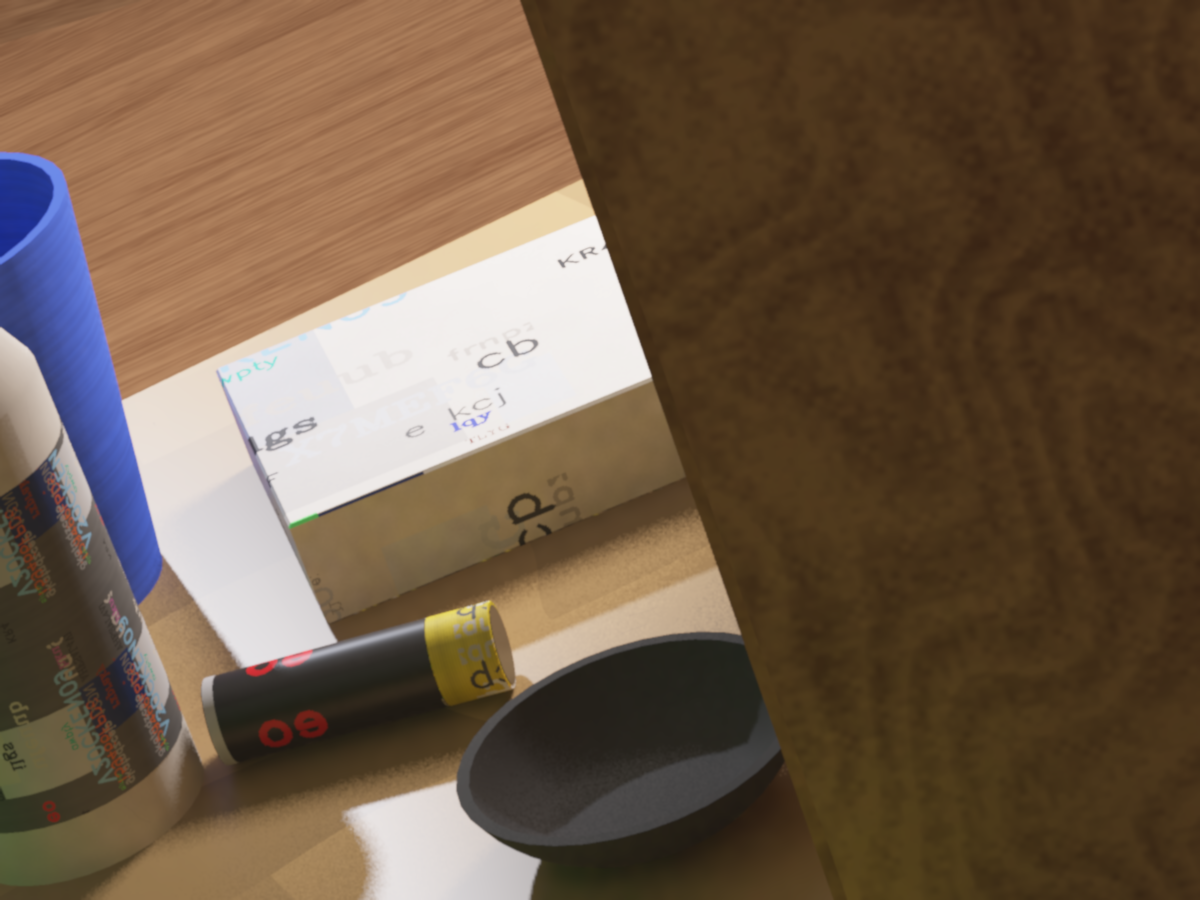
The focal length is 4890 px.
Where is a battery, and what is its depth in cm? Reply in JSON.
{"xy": [358, 683], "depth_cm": 111.8}
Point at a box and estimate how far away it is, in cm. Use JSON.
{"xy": [454, 421], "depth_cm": 118.7}
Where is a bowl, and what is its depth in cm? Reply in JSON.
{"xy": [624, 753], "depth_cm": 107.8}
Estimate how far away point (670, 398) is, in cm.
85.8
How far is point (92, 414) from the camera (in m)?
1.194
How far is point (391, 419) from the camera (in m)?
1.198
